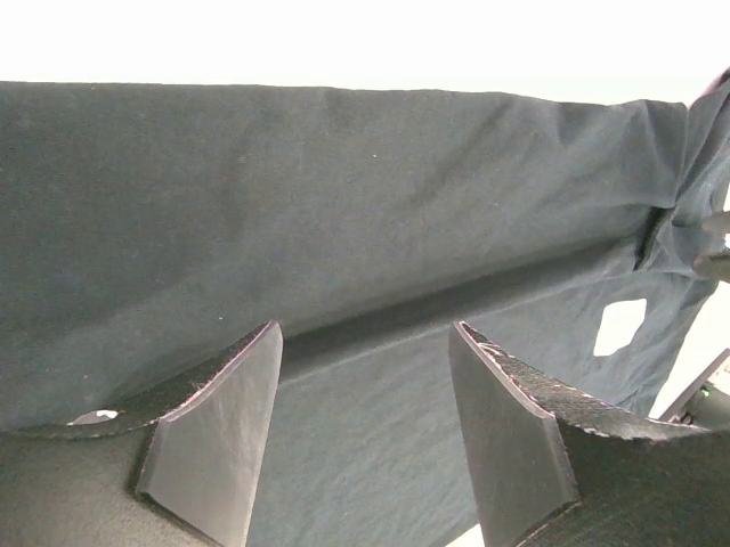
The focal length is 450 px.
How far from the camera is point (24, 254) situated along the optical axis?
14.3 centimetres

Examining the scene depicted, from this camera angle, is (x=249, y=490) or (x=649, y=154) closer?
(x=249, y=490)

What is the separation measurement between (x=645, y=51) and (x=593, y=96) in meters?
0.054

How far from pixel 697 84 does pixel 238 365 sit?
393 mm

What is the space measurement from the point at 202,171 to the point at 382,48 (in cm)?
9.2

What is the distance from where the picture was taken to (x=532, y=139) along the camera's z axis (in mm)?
251

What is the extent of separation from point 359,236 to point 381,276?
26 millimetres

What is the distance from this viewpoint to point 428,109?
20.9cm

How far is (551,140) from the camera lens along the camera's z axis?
259 mm

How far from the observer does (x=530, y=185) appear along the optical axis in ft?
0.877

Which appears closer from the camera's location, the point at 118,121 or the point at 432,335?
the point at 118,121

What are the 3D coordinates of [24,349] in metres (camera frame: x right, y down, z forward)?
(-0.118, 0.024, 0.152)

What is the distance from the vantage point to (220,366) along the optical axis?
0.104 m

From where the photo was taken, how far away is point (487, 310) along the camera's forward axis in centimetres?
27.6

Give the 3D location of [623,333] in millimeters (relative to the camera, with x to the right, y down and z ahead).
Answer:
(239, 49, 415)

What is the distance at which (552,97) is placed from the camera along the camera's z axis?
25.1cm

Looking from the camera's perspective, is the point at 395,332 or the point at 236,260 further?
the point at 395,332

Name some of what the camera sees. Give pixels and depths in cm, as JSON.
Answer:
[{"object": "black cloth", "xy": [343, 205], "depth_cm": 20.2}]
